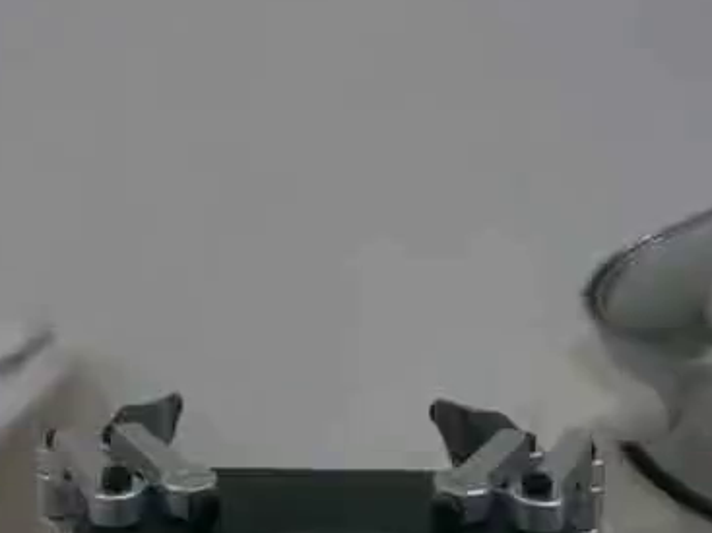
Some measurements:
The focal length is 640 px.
Operator: What depth would a depth sensor at the camera report for pixel (678, 144)?
(a) 585 millimetres
(b) 2687 millimetres
(c) 1254 millimetres
Robot: (a) 585 millimetres
Operator: what is distance of pixel (451, 210) to the camera
(a) 1187 millimetres
(b) 284 millimetres
(c) 581 millimetres
Robot: (c) 581 millimetres
Operator: how far away is pixel (485, 173) from the camera in this shot
(a) 371 millimetres
(b) 577 millimetres
(c) 898 millimetres
(d) 238 millimetres
Robot: (b) 577 millimetres
Operator: What's the depth of pixel (218, 51) in this frame?
(a) 1340 millimetres
(b) 859 millimetres
(c) 550 millimetres
Robot: (c) 550 millimetres
Operator: Estimate depth: pixel (499, 99).
(a) 566 millimetres
(b) 863 millimetres
Robot: (a) 566 millimetres
Operator: How much distance separates the camera from pixel (152, 148)?
(a) 551 millimetres
(b) 305 millimetres
(c) 93 millimetres
(d) 169 millimetres
Robot: (a) 551 millimetres
Operator: From the camera, how far is pixel (181, 204)?
(a) 561 millimetres
(b) 87 millimetres
(c) 301 millimetres
(d) 162 millimetres
Robot: (a) 561 millimetres
Operator: Based on this photo, what's the distance between pixel (152, 148) and pixel (678, 144)?
(a) 841 millimetres
(b) 458 millimetres
Robot: (b) 458 millimetres
